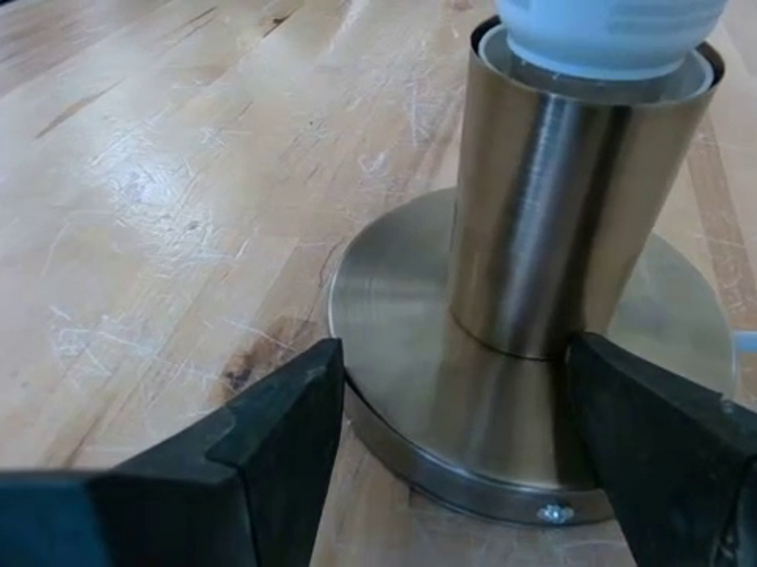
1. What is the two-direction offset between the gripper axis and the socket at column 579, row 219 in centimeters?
right: 1.8 and up: 3.6
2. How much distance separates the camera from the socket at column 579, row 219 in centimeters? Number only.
8.6
